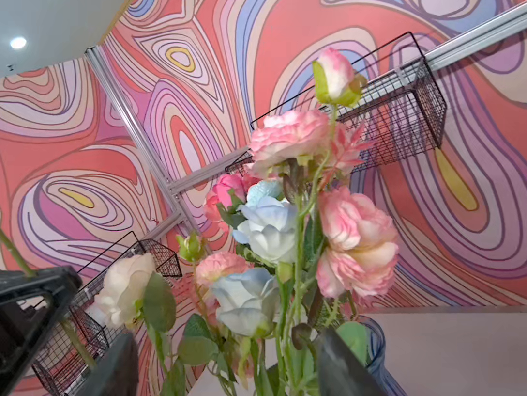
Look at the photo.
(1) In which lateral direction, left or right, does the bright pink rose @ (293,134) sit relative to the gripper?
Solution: right
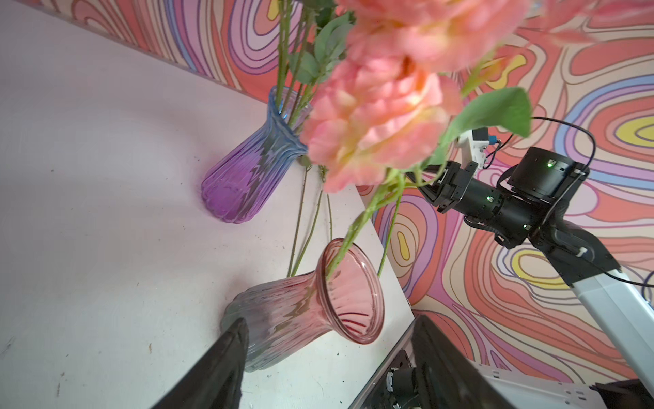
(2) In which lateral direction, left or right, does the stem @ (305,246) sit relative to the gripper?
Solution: left
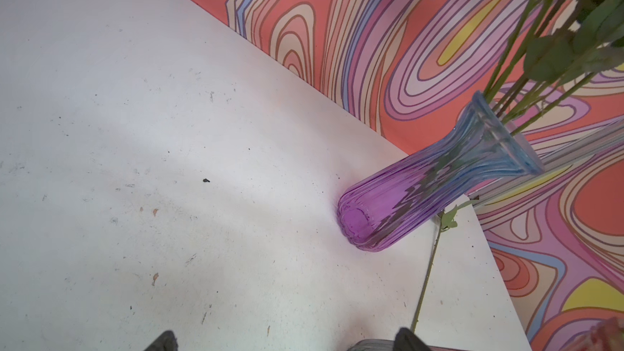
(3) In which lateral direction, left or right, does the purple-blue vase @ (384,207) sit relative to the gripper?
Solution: right
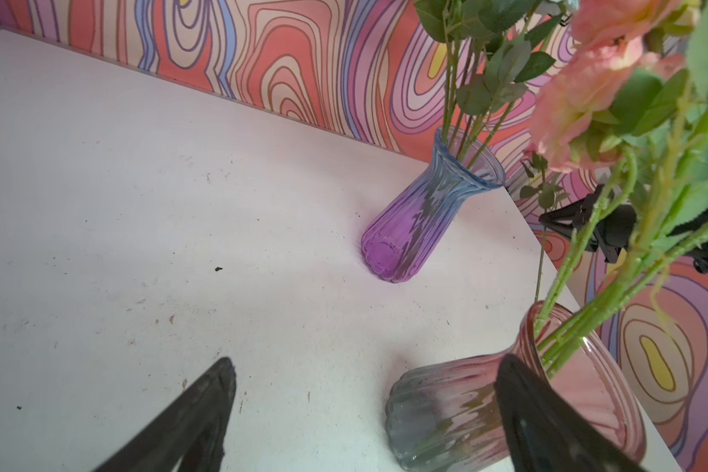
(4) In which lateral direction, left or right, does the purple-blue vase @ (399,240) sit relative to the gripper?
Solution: right
